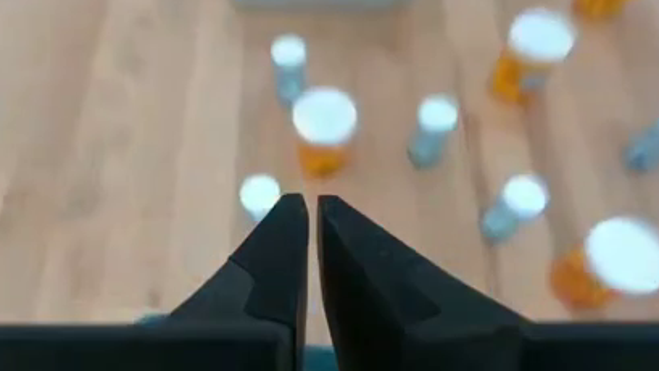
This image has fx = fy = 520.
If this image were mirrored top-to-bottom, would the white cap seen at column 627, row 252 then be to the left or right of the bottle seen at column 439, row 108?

right

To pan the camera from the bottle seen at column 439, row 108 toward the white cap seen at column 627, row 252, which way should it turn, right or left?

right

